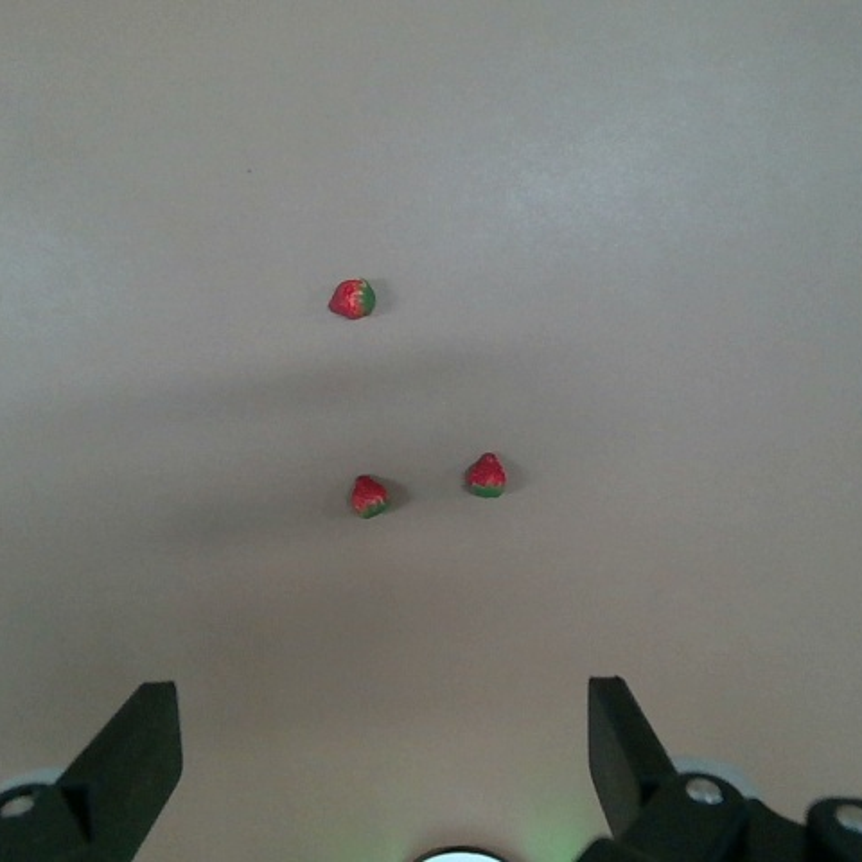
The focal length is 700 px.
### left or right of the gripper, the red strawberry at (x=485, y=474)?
right

